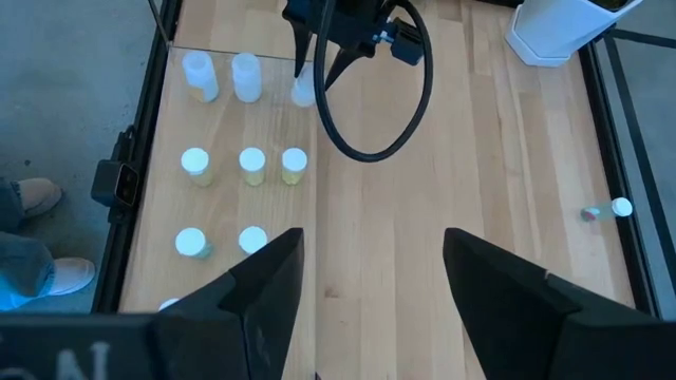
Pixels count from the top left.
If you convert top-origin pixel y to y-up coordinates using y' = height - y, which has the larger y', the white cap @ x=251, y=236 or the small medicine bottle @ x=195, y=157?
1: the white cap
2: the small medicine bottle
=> 2: the small medicine bottle
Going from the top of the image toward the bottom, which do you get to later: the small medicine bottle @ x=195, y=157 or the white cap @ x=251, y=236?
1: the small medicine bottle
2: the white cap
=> 2: the white cap
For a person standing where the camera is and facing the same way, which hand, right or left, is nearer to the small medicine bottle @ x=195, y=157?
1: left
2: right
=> 1: left
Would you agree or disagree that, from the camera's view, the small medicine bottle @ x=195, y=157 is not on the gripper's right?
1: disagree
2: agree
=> 2: agree
